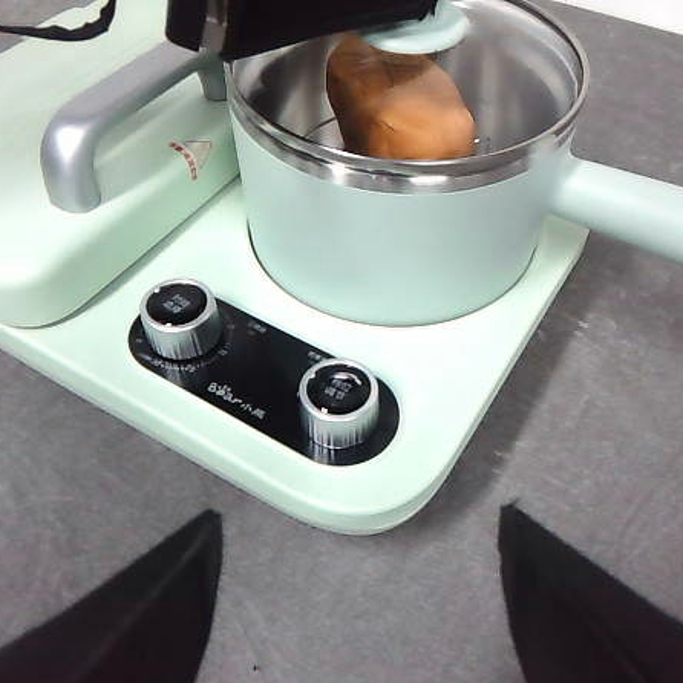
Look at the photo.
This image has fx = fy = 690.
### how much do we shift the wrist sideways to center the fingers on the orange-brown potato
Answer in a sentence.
For the fingers to line up with the orange-brown potato, the hand should shift 1.8 centimetres right.

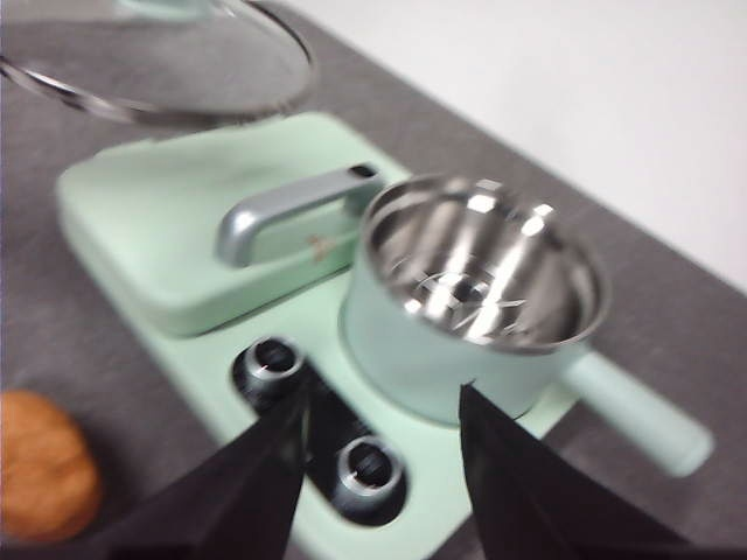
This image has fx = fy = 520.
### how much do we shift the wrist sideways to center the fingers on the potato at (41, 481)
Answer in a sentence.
For the fingers to line up with the potato at (41, 481), the hand should shift 17.6 centimetres left.

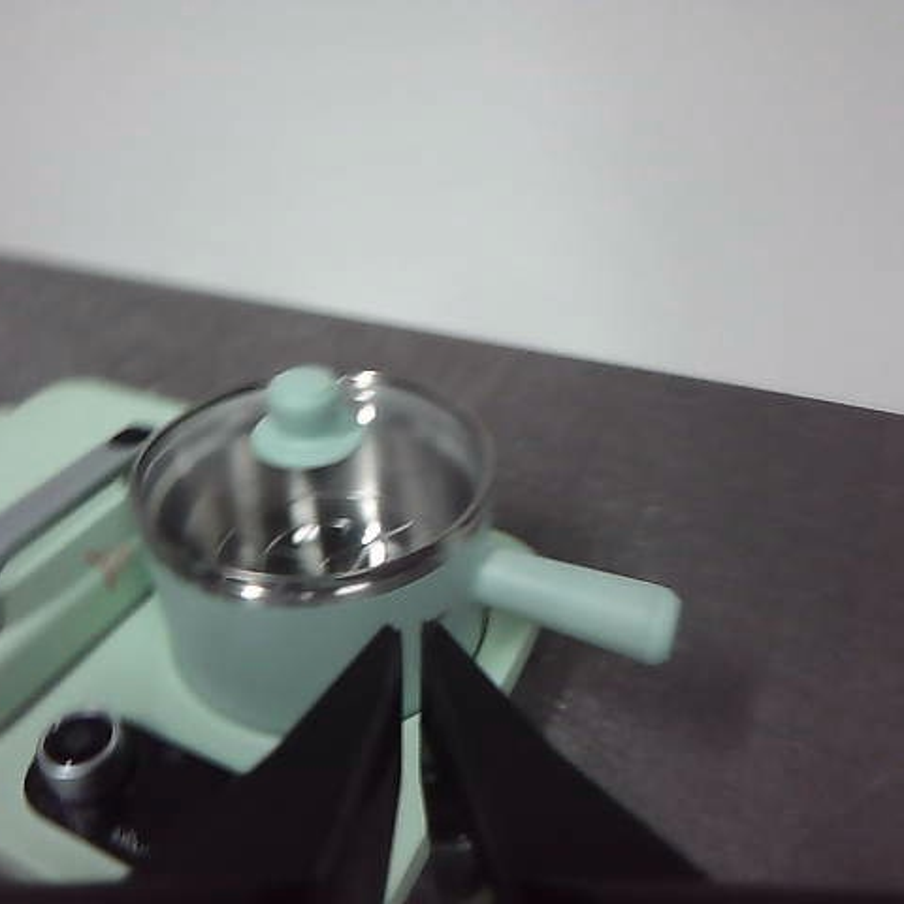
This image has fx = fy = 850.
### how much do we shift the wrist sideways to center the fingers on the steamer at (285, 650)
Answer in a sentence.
For the fingers to line up with the steamer at (285, 650), the hand should shift 4.8 centimetres left.

